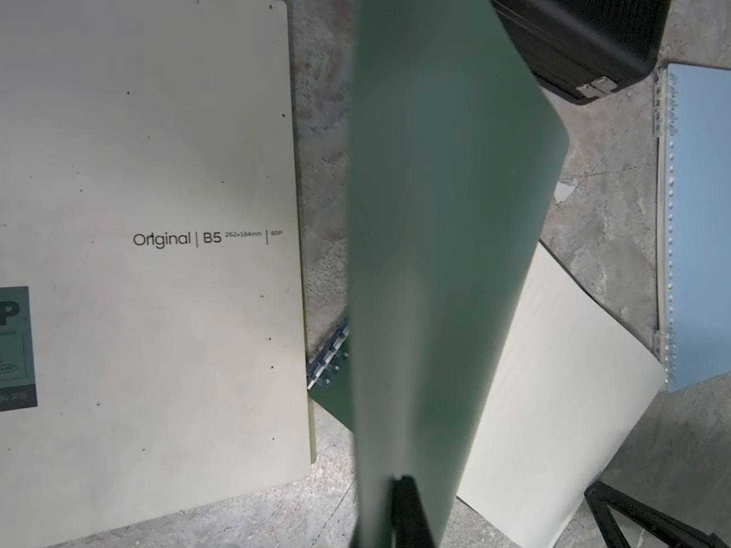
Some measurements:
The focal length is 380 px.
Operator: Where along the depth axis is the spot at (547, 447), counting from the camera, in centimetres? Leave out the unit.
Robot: 29.8
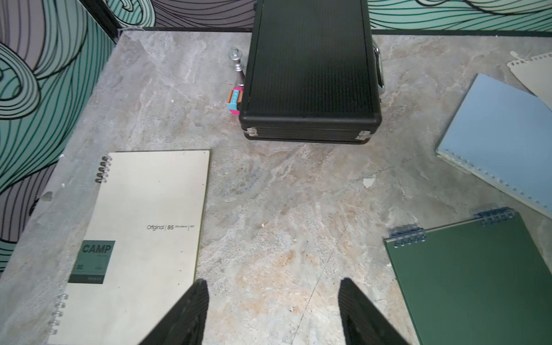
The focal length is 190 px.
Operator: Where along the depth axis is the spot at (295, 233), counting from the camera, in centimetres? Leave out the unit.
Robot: 28.3
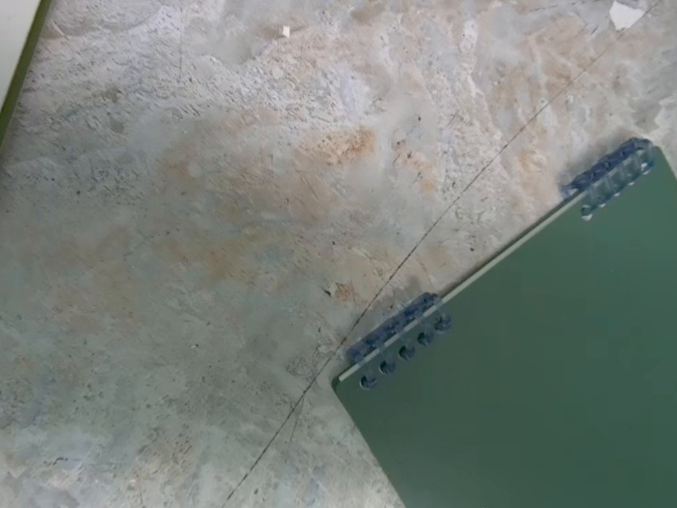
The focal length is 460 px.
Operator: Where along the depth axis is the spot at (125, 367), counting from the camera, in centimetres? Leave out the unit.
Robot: 16.9
